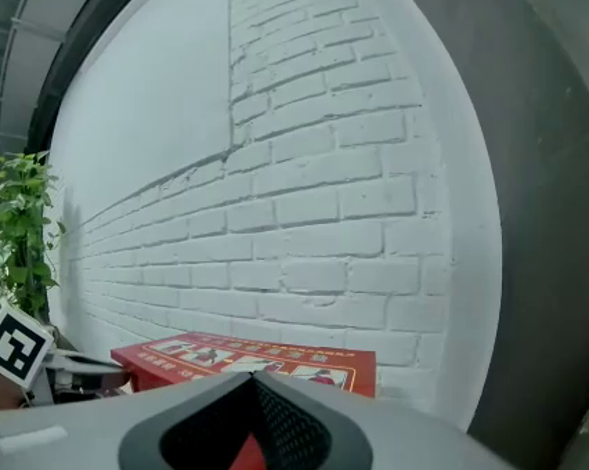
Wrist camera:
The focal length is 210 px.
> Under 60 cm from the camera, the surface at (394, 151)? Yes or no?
Yes
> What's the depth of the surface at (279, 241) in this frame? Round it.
Somewhere near 39 cm.
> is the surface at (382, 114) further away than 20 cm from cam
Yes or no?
Yes
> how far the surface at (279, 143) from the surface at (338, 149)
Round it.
11 cm
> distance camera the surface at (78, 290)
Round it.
About 82 cm from the camera.
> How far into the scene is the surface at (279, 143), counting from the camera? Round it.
I'd estimate 41 cm.
